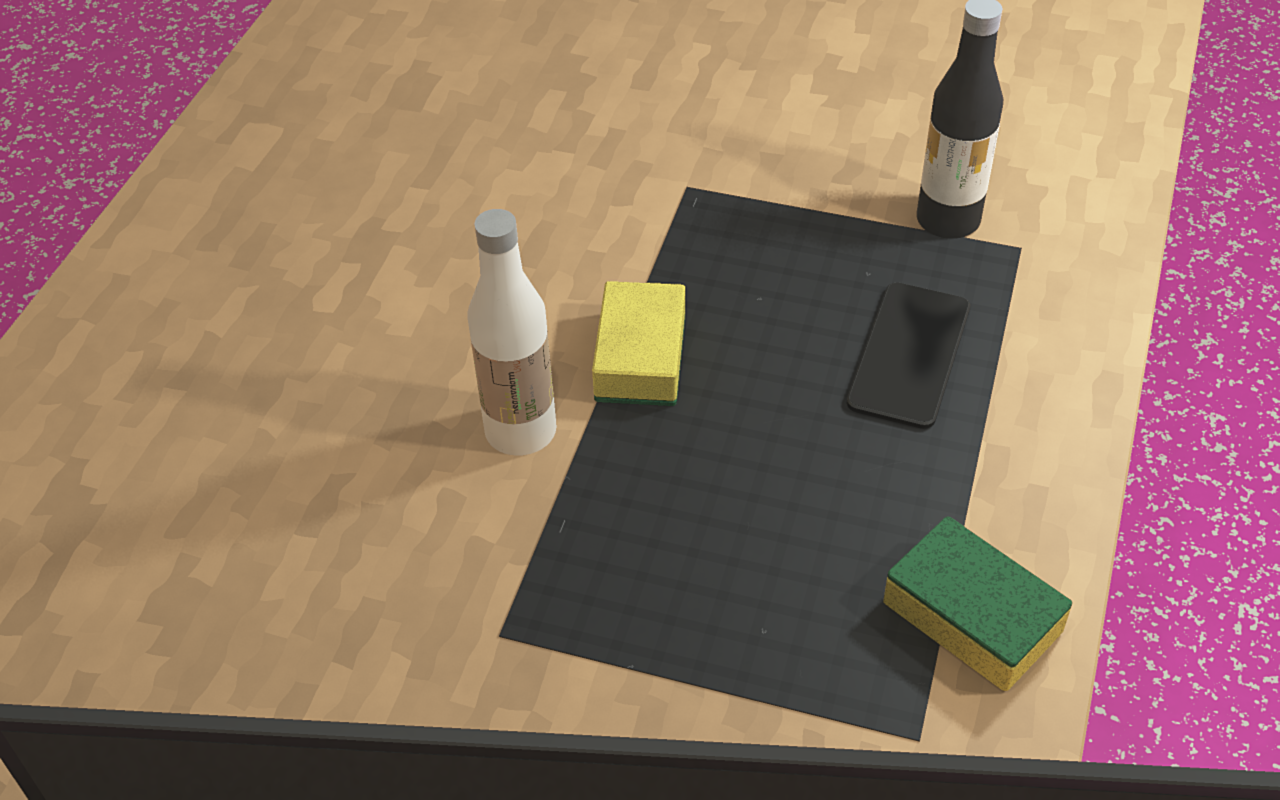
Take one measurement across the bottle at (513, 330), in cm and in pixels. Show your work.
True size ≈ 5.9 cm
Edges: (470, 337), (546, 326)
Size in pixels = √((546 − 470)² + (337 − 326)²) = 77 px
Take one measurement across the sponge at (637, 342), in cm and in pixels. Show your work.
True size ≈ 7.1 cm
Edges: (597, 339), (681, 347)
Size in pixels = √((681 − 597)² + (347 − 339)²) = 84 px
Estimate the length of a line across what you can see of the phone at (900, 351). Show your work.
True size ≈ 7.4 cm
Edges: (867, 341), (951, 367)
Size in pixels = √((951 − 867)² + (367 − 341)²) = 88 px
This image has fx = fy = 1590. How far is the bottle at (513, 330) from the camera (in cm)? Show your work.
Depth = focal length × true size / size in pixels = 1590 × 5.9 / 77 = 121.8 cm
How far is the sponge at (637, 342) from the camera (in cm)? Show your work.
Depth = focal length × true size / size in pixels = 1590 × 7.1 / 84 = 134.4 cm
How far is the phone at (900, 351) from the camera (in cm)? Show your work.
Depth = focal length × true size / size in pixels = 1590 × 7.4 / 88 = 133.7 cm
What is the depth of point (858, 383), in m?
1.336
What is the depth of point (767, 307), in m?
1.408
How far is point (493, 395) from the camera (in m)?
1.255
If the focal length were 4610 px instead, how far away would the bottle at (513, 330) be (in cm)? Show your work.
Depth = focal length × true size / size in pixels = 4610 × 5.9 / 77 = 353.2 cm
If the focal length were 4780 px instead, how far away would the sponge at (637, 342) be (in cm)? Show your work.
Depth = focal length × true size / size in pixels = 4780 × 7.1 / 84 = 404.0 cm
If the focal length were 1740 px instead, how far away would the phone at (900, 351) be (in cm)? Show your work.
Depth = focal length × true size / size in pixels = 1740 × 7.4 / 88 = 146.3 cm
